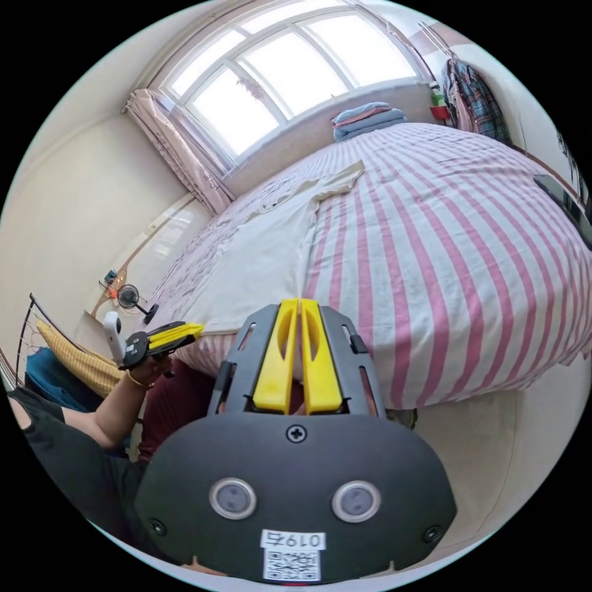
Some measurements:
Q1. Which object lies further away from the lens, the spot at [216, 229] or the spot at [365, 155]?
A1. spot at [216, 229]

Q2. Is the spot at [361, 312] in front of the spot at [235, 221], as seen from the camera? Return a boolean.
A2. true

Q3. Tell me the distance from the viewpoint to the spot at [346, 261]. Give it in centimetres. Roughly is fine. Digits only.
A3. 24

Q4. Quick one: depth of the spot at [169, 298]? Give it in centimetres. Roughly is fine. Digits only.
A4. 92

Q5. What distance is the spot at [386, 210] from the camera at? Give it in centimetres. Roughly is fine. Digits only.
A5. 25

